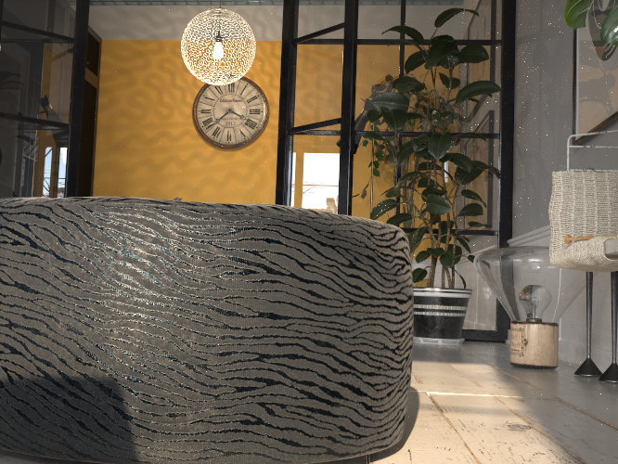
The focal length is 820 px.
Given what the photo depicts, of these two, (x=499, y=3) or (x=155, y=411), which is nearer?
(x=155, y=411)

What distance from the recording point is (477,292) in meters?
4.90

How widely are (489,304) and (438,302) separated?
2.13 feet

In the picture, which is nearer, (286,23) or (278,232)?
(278,232)

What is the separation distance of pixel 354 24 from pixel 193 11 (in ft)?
12.1

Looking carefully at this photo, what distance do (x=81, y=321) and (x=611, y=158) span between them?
2506mm

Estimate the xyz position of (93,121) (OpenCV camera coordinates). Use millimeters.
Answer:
(-2060, -1060, 7715)

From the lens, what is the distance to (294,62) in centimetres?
500

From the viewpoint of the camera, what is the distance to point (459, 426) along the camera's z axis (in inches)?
60.6

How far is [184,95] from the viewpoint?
782 cm

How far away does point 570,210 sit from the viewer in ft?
8.27

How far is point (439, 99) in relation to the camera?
5002 mm

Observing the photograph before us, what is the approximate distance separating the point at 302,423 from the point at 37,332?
0.34 metres

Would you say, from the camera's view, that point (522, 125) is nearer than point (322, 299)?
No

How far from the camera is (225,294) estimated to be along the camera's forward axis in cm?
98

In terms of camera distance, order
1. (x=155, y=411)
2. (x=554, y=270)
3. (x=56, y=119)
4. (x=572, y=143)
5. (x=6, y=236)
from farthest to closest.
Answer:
(x=56, y=119), (x=572, y=143), (x=554, y=270), (x=6, y=236), (x=155, y=411)

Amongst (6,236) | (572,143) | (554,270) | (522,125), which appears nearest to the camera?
(6,236)

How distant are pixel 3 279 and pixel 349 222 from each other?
450 millimetres

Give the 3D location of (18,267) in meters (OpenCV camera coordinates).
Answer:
(-0.36, 0.04, 1.00)

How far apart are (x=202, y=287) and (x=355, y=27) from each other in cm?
386

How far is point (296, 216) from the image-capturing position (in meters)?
1.03

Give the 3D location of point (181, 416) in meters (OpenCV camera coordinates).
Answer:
(-0.15, 0.22, 0.96)

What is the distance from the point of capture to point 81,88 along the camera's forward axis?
5.11 m
